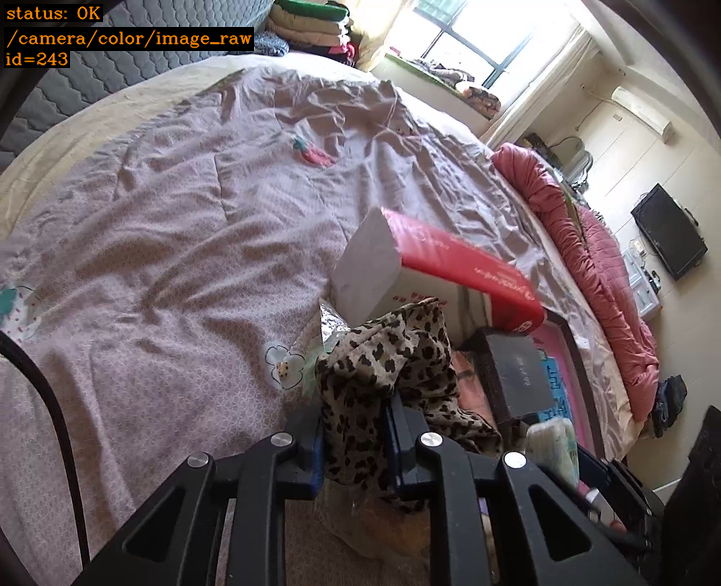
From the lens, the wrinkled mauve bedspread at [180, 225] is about 18 centimeters away.
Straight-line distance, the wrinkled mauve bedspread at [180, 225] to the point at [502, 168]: 126 centimeters.
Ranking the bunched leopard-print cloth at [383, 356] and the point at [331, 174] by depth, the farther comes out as the point at [331, 174].
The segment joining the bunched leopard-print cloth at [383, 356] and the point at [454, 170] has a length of 66 centimeters.
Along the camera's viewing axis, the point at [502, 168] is 98 centimeters out.
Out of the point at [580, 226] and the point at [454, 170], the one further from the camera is the point at [580, 226].
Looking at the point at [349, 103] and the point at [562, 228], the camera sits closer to the point at [349, 103].
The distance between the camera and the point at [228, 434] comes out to 12 centimeters.
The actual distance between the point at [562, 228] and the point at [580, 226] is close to 25 centimeters.
